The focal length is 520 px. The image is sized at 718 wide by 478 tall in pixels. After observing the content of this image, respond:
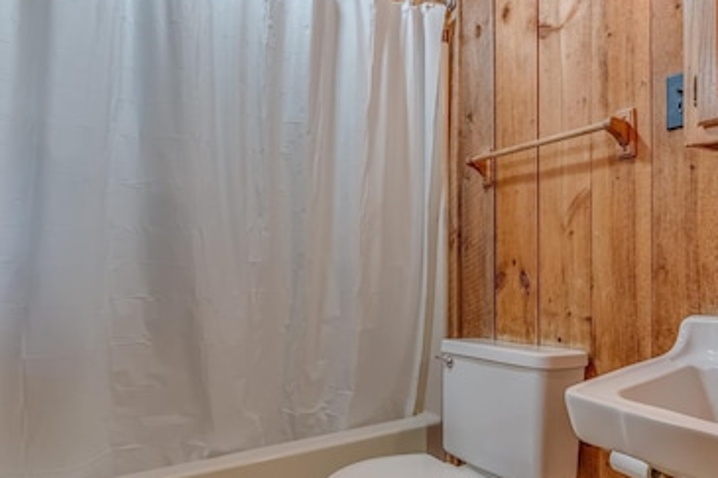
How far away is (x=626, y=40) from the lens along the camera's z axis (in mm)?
1274

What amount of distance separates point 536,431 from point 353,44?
4.45 ft

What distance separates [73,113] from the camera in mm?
1458

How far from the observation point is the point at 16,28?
56.0 inches

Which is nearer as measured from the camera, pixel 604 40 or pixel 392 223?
pixel 604 40

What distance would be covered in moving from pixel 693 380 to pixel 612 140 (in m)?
0.62

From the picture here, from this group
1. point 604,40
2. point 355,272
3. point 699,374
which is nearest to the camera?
point 699,374

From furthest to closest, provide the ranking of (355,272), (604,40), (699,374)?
(355,272)
(604,40)
(699,374)

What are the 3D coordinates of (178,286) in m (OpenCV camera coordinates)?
(-0.50, 0.14, 1.55)

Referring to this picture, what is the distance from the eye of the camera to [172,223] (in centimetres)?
155

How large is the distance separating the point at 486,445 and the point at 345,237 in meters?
0.80

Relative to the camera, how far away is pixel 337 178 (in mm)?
1772

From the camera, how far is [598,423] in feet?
2.70

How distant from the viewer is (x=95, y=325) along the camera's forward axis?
4.77 feet

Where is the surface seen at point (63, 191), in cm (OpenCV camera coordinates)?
(-74, -11, 144)

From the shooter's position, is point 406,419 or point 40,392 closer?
point 40,392

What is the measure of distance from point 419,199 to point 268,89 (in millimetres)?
629

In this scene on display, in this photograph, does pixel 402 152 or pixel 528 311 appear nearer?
pixel 528 311

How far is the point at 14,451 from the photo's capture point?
4.56ft

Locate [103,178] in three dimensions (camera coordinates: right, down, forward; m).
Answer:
(-0.66, -0.15, 1.48)

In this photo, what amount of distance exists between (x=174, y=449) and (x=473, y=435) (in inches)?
33.9

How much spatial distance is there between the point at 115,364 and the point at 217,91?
0.82 metres

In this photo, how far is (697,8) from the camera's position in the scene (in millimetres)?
1058
